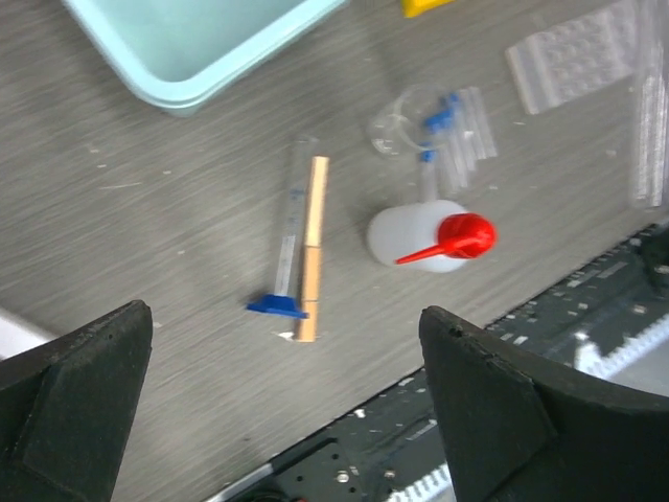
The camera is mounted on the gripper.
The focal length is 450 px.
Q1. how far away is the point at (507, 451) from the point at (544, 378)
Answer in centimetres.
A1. roughly 1.7 centimetres

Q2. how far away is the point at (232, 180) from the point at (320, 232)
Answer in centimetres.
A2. roughly 9.8 centimetres

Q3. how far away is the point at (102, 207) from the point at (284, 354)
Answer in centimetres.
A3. roughly 21.5 centimetres

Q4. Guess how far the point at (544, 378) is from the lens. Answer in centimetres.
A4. roughly 8.6 centimetres

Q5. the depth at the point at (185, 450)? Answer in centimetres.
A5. roughly 40.7 centimetres

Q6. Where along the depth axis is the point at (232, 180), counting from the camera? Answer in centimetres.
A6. roughly 41.5 centimetres

